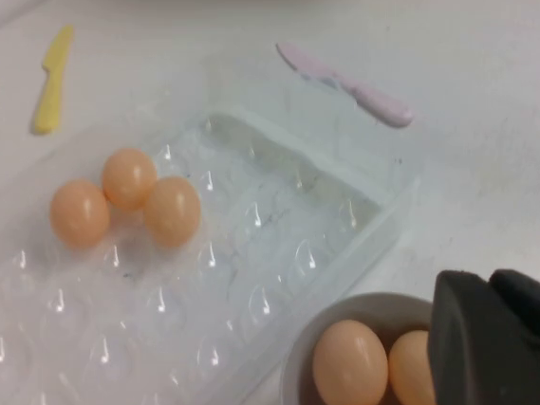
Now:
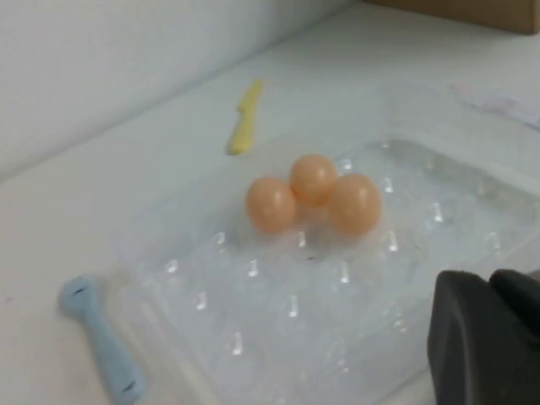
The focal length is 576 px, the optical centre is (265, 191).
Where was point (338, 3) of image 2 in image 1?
out of view
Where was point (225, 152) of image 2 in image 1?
[28, 129]
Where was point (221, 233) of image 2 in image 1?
[22, 253]
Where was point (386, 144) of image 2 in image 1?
[210, 124]
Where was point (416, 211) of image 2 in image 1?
[237, 211]
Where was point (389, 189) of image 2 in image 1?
[210, 186]
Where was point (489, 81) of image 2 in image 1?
[312, 38]
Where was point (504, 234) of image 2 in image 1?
[321, 237]
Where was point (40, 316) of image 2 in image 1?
out of view
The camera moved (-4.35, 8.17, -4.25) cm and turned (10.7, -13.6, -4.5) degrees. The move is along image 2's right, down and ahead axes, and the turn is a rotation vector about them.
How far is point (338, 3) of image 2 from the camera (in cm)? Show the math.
Same point in image 1: out of view, so can't triangulate
Depth ≈ 92.4 cm
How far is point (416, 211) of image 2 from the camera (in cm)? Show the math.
Same point in image 1: (237, 211)
Lens distortion: small
Without the rotation = (237, 211) rotated by (-10.7, 13.6, 4.5) degrees = (370, 326)
Parallax in y = 326 - 211 = 115 px
Pixels from centre = 326 - 191 = 135 px
Depth = (focal length · move down - pixels from centre · move ahead) / parallax = (576 · 8.17 - 135 · (-4.25)) / 115 = (4705.92 - (-573.75)) / 115 = 5279.67 / 115 = 45.9 cm
